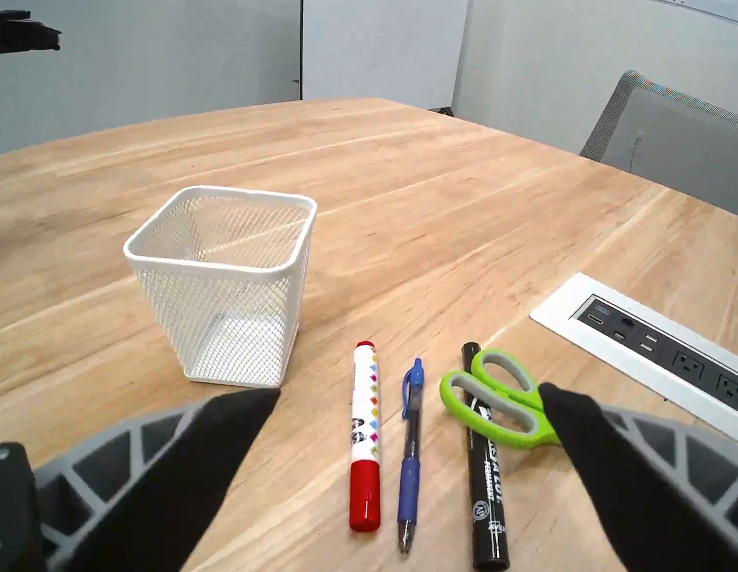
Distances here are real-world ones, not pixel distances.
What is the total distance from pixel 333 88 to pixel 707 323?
7.192ft

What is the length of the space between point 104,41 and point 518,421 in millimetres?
2133

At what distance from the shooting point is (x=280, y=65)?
2.213m

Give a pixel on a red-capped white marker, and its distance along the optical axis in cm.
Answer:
(366, 449), 24.7 cm

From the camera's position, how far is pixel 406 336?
1.160 ft

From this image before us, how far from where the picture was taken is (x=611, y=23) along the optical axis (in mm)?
1981

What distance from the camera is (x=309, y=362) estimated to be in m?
0.323

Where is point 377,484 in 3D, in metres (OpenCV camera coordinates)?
(0.003, 0.111, 0.234)

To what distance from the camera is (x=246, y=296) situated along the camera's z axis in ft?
0.780

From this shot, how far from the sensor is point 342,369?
321 millimetres

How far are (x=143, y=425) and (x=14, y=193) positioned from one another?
63.4cm

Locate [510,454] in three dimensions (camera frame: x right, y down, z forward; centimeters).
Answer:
(9.2, 11.1, 26.7)

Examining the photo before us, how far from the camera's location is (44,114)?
1.620 metres

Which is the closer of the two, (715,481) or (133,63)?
(715,481)

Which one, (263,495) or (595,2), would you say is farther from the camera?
(595,2)

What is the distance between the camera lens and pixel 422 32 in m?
2.401

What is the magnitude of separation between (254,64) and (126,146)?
172.0cm

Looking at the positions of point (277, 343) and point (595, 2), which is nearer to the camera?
point (277, 343)
